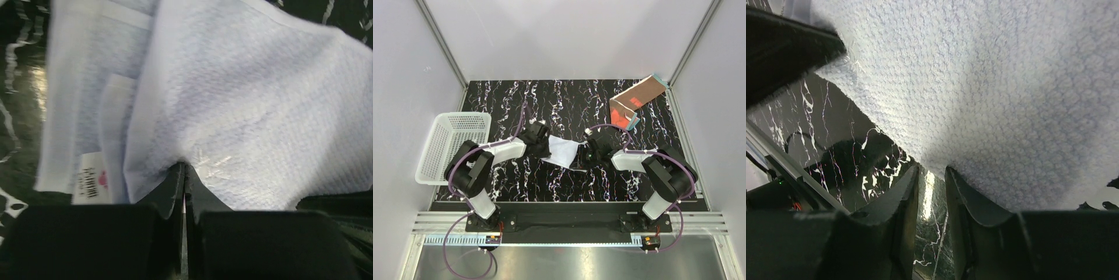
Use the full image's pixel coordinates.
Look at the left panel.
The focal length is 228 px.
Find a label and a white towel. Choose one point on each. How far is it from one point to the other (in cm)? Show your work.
Label: pixel (92, 182), depth: about 14.0 cm
White towel: pixel (245, 99), depth: about 14.4 cm
Gap in the image plane: about 10.8 cm
Depth gap = 14.4 - 14.0 = 0.4 cm
Distance = sqrt(gap in the image plane^2 + depth gap^2) = sqrt(10.8^2 + 0.4^2) = 10.8 cm
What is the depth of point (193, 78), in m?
0.13
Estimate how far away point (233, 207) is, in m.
0.17
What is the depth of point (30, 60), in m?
0.11
